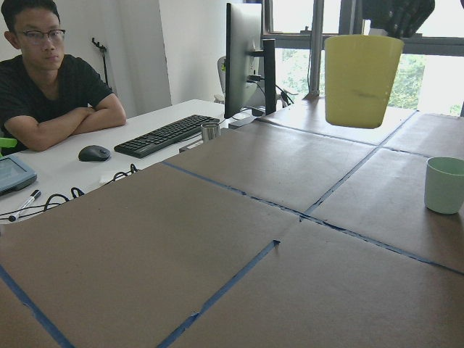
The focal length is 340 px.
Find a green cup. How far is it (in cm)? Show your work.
Location: (444, 197)
Edges: (444, 157), (444, 213)
Size in the image = 213 - 157 = 56 px
Real size ≈ 9.9 cm
Distance from the camera = focal length * real size / size in the image = 340 * 9.9 / 56 = 60.1 cm
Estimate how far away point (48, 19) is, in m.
1.102
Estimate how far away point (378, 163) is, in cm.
78.4
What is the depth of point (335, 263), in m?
0.488
